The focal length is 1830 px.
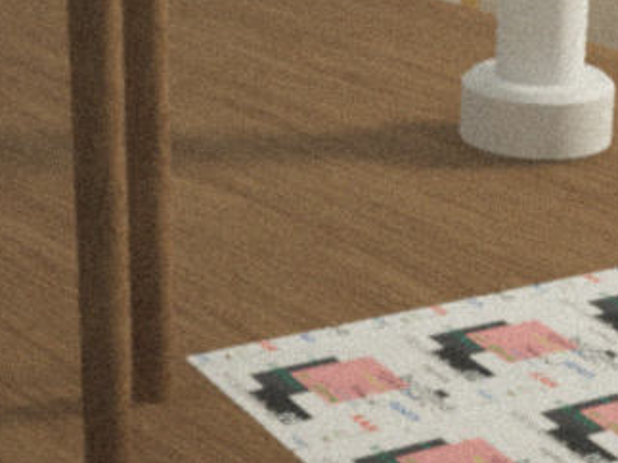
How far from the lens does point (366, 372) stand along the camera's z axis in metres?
0.64

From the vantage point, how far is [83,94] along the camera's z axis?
1.666 feet

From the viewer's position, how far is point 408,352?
65.6 centimetres

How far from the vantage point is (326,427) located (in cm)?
60.0
